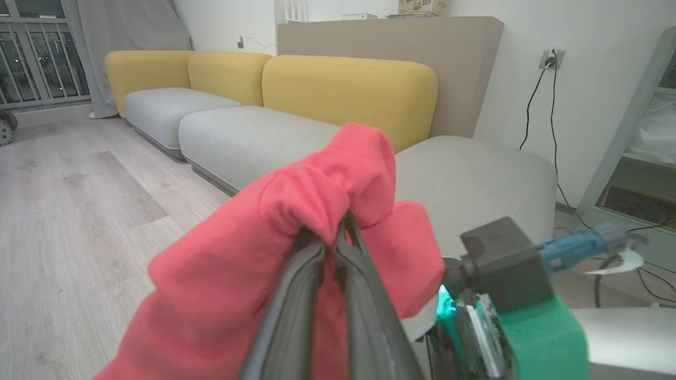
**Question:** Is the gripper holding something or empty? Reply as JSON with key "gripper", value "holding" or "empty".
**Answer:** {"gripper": "holding"}

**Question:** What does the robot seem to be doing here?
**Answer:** picking up or moving a cloth

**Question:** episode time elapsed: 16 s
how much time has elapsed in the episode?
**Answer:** 16 s

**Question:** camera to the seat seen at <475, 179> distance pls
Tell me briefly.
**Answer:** 2.6 feet, roughly.

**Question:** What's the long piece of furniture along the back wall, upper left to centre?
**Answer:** a sofa

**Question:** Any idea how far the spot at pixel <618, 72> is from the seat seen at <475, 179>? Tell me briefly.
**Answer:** I'd say 3.0 feet.

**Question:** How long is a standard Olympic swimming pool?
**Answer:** 50 metres

